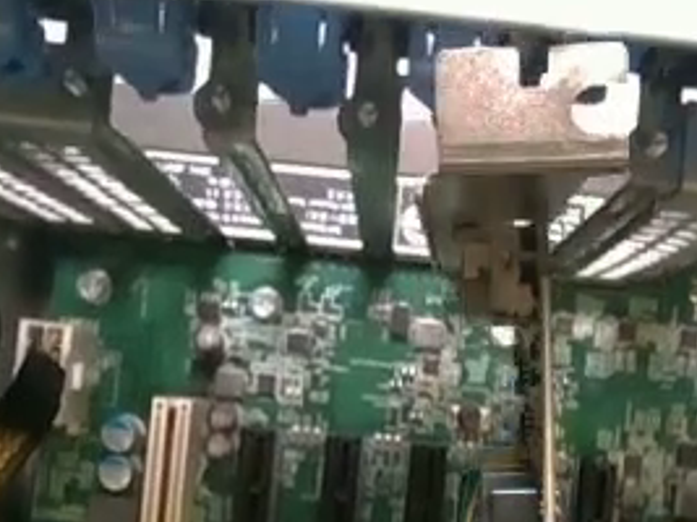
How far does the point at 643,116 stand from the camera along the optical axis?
14.8 cm

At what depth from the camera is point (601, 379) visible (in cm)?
25.0

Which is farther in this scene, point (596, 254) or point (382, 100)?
point (596, 254)

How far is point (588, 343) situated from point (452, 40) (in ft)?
0.446

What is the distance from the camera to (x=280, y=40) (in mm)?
136

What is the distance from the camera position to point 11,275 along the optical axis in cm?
25.1

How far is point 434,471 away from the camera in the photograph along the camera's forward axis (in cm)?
24.2

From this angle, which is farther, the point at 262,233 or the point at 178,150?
the point at 262,233

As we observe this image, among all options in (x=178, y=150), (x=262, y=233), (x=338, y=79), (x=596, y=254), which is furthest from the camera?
(x=262, y=233)

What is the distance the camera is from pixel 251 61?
0.149 m

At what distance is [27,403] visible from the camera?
0.643 ft

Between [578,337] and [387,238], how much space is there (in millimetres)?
59

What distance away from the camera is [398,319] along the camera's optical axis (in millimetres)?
253

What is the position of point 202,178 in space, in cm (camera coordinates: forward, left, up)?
(18.9, 2.6, 1.4)

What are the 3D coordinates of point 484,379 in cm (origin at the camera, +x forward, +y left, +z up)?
(25.1, -3.4, -3.0)

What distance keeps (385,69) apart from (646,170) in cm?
4.0

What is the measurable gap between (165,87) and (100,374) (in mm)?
128

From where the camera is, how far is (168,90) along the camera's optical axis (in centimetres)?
14.4

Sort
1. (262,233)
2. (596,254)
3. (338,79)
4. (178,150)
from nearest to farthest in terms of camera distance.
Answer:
(338,79), (178,150), (596,254), (262,233)

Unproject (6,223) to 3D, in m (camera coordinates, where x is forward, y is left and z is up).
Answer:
(0.244, 0.078, 0.008)

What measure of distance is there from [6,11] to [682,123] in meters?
0.091

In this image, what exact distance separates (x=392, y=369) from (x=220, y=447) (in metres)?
0.046

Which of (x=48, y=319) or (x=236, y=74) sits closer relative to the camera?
(x=236, y=74)
